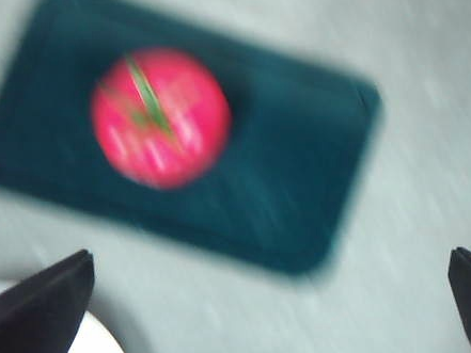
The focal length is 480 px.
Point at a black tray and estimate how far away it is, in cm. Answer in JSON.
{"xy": [266, 208], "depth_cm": 34.7}
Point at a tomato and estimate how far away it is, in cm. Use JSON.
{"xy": [161, 117], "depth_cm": 28.0}
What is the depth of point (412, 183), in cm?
36.3
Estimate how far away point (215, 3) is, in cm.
35.8
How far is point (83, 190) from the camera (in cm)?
33.6
